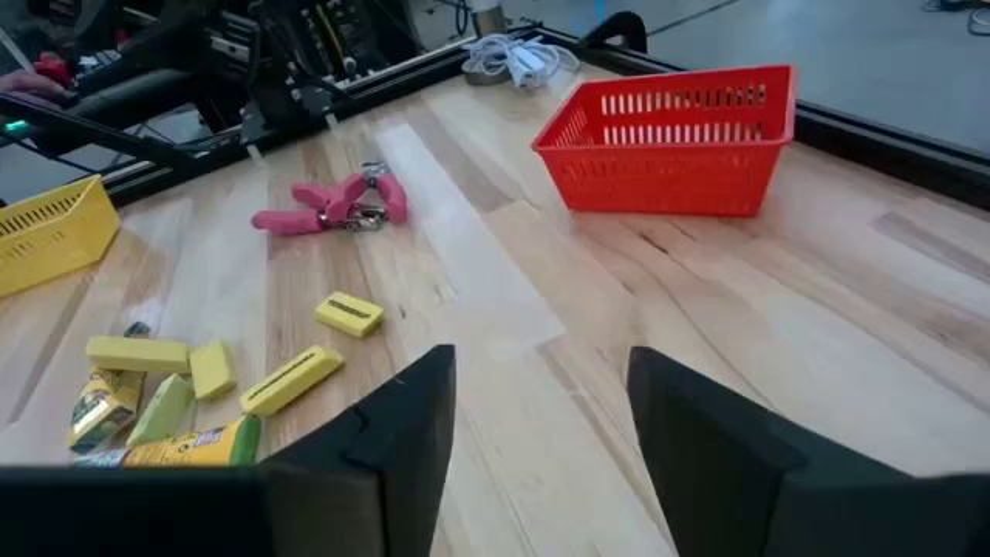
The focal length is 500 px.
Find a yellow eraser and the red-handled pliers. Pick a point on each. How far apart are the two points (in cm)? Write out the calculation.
Yellow eraser: pixel (311, 365), depth: about 29.0 cm
Red-handled pliers: pixel (337, 211), depth: about 43.1 cm
Offset in the image plane: about 11.3 cm
Depth offset = 43.1 - 29.0 = 14.1 cm
Straight-line distance = sqrt(offset in the image plane^2 + depth offset^2) = sqrt(11.3^2 + 14.1^2) = 18.1 cm
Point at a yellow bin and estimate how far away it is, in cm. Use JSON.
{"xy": [59, 226], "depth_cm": 48.1}
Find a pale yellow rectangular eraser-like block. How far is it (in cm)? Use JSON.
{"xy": [132, 355], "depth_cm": 31.6}
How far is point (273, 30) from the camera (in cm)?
60.5
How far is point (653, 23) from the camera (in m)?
3.28
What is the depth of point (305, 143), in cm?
63.6
